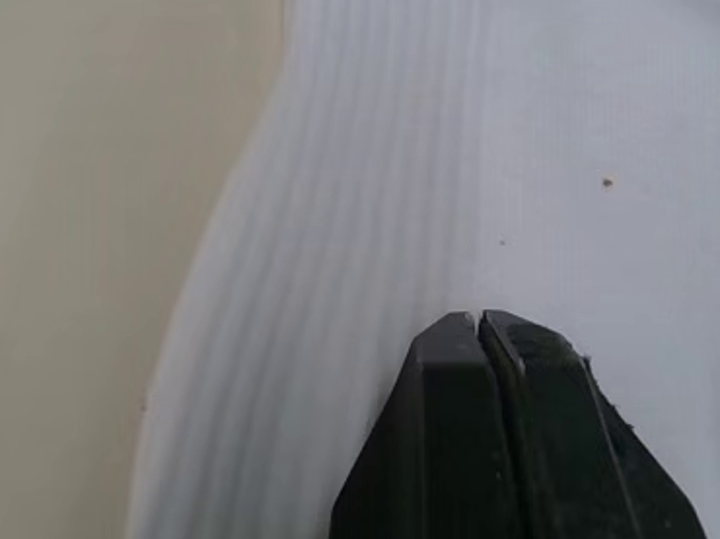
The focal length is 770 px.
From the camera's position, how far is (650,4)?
0.429 feet

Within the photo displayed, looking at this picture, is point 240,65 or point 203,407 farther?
point 240,65

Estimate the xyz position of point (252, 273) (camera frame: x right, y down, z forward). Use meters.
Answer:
(-0.014, 0.000, 0.102)

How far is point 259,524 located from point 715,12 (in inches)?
4.55

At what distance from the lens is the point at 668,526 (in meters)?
0.060

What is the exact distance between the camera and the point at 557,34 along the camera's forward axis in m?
0.126

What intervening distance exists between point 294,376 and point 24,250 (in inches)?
2.07

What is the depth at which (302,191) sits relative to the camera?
109 mm

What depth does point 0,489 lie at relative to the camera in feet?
0.329

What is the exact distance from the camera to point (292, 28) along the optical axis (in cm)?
13.1

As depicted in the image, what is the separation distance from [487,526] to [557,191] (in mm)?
64

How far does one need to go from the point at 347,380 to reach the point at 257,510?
19 millimetres

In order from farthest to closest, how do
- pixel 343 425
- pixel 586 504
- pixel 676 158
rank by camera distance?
pixel 676 158 > pixel 343 425 > pixel 586 504

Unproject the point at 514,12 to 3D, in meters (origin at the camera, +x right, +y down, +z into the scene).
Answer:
(0.027, -0.044, 0.129)

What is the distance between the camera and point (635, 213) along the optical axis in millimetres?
109

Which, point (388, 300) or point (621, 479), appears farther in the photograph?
point (388, 300)

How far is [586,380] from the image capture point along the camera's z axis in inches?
2.81

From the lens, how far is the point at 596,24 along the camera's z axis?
12.7 cm

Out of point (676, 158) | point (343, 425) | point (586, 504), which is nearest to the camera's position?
point (586, 504)

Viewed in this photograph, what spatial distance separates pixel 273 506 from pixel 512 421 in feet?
0.102

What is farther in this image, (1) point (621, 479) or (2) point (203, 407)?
(2) point (203, 407)

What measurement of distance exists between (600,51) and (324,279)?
0.063 m

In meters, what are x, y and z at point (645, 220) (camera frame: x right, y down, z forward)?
(0.042, -0.007, 0.109)
